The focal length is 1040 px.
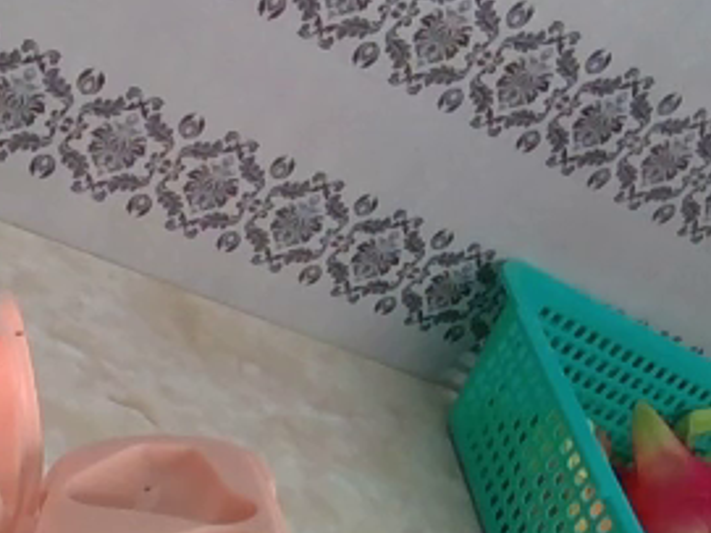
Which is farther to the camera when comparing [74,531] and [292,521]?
[292,521]

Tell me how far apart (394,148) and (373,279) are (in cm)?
9.4

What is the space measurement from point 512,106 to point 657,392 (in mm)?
253

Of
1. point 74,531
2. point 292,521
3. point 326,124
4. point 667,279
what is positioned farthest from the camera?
point 667,279

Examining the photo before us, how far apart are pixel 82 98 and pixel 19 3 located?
60 millimetres

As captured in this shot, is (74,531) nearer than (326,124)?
Yes

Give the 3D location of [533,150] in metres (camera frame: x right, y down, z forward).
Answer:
(0.099, -0.066, 0.622)

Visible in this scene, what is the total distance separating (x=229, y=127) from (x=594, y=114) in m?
0.209

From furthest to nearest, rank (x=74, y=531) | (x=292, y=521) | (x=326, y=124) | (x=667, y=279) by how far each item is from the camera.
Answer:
(x=667, y=279), (x=326, y=124), (x=292, y=521), (x=74, y=531)

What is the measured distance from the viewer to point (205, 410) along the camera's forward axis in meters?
0.538

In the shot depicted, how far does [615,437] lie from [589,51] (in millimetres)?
283

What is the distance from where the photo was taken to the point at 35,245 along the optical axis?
551 millimetres

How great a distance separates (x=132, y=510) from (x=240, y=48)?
467 millimetres

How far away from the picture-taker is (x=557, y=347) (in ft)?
2.299

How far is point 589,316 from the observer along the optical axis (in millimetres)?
697

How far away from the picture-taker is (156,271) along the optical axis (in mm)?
599

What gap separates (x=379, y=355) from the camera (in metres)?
0.694

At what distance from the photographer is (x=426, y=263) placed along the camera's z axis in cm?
65.4

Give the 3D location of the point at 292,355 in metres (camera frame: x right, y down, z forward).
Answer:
(-0.039, 0.055, 0.635)

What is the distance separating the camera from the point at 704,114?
0.640 metres

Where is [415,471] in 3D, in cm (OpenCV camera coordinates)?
(3.4, 12.1, 62.6)

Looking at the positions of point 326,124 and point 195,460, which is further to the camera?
point 326,124

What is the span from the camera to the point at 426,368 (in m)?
0.714
